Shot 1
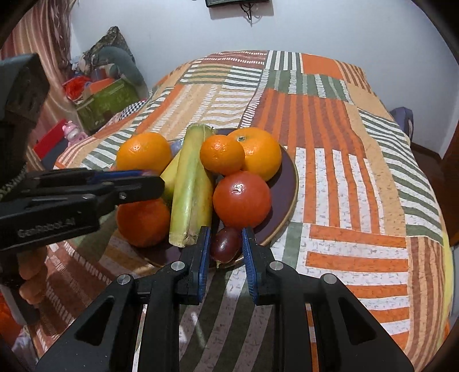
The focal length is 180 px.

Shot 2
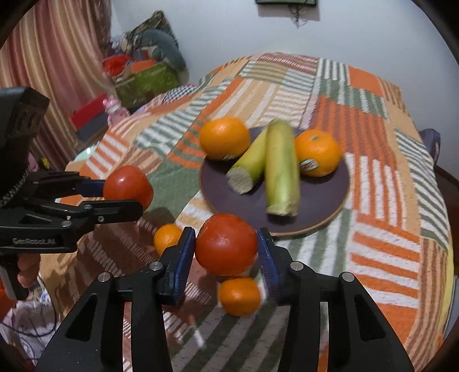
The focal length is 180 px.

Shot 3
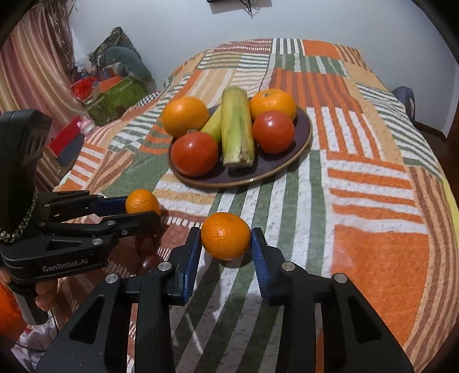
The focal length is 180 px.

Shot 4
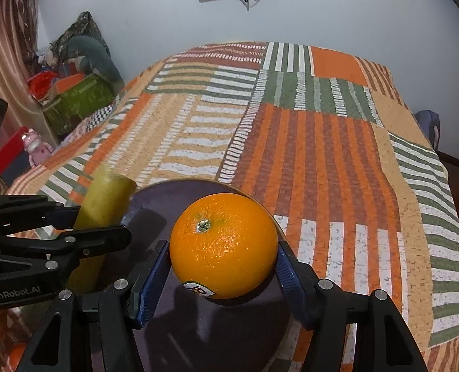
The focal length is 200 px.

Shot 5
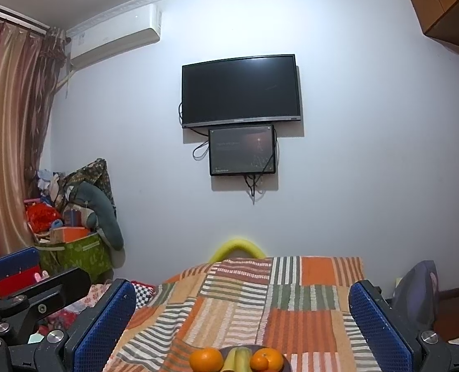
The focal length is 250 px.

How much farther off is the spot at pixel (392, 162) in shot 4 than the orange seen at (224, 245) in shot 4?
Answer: Roughly 10.5 centimeters
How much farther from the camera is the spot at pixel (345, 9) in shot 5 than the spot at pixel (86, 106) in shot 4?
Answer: 32.1 centimeters
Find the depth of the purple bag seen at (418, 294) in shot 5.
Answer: Roughly 109.7 centimeters
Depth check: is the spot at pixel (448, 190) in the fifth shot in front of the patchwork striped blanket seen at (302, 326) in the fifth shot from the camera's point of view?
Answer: No
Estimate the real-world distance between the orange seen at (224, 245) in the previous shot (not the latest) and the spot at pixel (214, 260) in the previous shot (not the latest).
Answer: Roughly 0.8 centimeters
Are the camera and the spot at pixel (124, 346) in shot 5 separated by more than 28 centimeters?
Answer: Yes
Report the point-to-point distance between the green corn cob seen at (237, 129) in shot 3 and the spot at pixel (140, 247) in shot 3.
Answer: Roughly 14.8 centimeters
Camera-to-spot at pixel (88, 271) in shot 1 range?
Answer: Roughly 13.8 centimeters
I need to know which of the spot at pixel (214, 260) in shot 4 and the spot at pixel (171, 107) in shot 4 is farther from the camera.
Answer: The spot at pixel (171, 107) in shot 4
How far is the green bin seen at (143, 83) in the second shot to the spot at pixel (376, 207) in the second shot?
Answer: Roughly 153.0 centimeters
